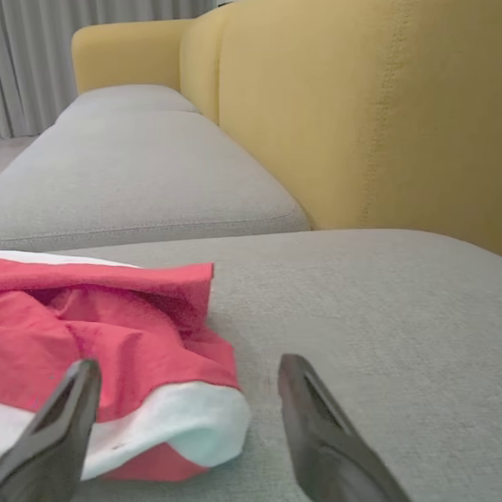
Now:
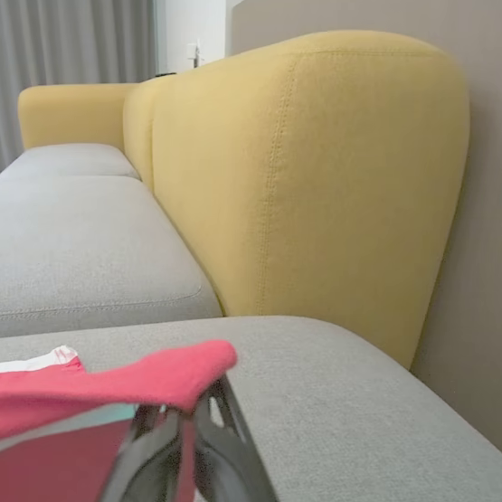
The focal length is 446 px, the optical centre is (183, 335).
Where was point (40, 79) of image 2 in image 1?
[92, 22]
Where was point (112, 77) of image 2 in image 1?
[166, 17]
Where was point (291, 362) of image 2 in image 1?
[425, 262]
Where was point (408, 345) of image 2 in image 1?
out of view
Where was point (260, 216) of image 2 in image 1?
[372, 122]
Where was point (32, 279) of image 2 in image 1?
[121, 197]
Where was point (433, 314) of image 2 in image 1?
out of view
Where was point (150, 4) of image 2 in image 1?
out of view
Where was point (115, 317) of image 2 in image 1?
[208, 235]
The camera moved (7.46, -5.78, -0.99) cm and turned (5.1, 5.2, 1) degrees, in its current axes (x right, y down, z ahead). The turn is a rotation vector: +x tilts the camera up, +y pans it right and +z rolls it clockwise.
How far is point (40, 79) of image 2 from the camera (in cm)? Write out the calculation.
Match in image 1: (92, 22)
Lens distortion: too large to triangulate
Depth ≈ 315.1 cm
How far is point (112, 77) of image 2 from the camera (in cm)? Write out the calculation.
Match in image 1: (166, 17)
Lens distortion: too large to triangulate
Depth ≈ 323.6 cm
